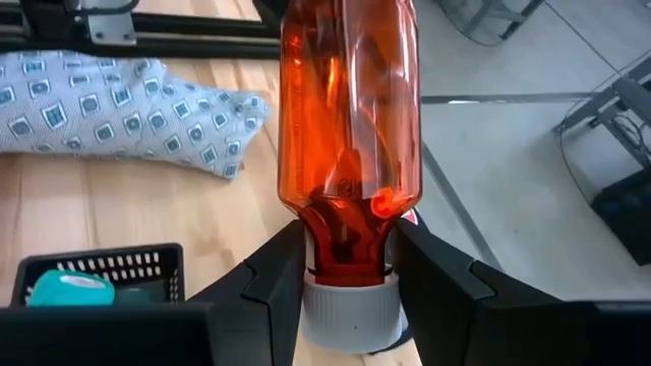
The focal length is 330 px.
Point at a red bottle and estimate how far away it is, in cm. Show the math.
Location: (348, 113)
Endpoints: (278, 176), (421, 176)
Span in pixels = 421 - 278 = 143 px
Actual span ≈ 4.3 cm
Distance = focal length * actual span / span in pixels = 330 * 4.3 / 143 = 9.9 cm
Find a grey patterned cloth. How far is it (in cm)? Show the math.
Location: (123, 106)
Endpoints: (127, 157), (138, 58)
Span in pixels = sqrt((138 - 127)^2 + (157 - 58)^2) = 100 px
Actual span ≈ 10.6 cm
Distance = focal length * actual span / span in pixels = 330 * 10.6 / 100 = 35.0 cm
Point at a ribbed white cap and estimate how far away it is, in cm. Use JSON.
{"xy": [345, 309], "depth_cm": 9.0}
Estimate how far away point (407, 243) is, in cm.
8.9
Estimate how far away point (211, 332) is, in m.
0.04
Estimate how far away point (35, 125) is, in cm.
29.3
